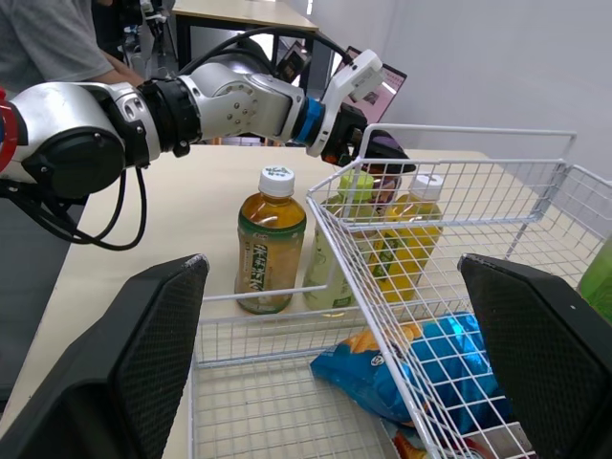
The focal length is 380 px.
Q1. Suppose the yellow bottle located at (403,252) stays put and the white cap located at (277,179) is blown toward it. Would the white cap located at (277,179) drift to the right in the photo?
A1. Yes

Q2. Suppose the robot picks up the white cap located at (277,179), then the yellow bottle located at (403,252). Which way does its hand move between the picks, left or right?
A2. Right

